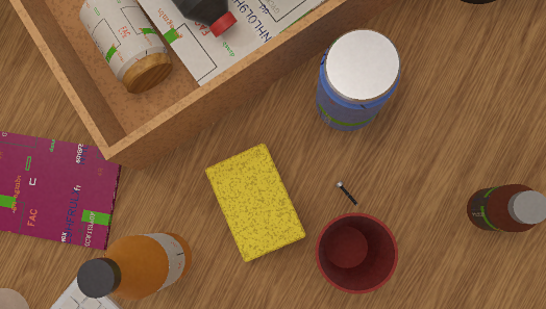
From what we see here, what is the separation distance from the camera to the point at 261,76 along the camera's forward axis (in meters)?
0.590

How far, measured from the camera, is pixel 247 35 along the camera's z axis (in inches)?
24.41

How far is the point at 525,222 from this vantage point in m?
0.512

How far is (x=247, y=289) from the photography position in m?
0.622

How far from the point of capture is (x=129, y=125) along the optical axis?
2.127 feet

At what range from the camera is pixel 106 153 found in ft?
1.725

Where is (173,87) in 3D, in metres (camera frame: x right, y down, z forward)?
(-0.121, -0.080, 0.651)

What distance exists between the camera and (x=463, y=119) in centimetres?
63.5

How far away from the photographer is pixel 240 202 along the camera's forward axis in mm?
607

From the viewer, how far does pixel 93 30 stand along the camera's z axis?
0.606m
